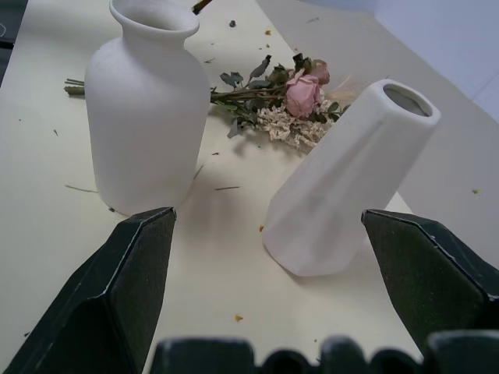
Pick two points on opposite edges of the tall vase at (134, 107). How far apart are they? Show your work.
True size: about 7.1 cm
Endpoints: (87, 107), (208, 107)
Size in pixels = 208 - 87 = 121 px
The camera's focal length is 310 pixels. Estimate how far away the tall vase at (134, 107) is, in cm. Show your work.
Distance = focal length * true size / size in pixels = 310 * 7.1 / 121 = 18.2 cm
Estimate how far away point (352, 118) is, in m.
0.18
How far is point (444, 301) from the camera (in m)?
0.07
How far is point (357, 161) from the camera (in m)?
0.18
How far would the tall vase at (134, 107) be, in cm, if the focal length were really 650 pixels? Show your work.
Distance = focal length * true size / size in pixels = 650 * 7.1 / 121 = 38.1 cm
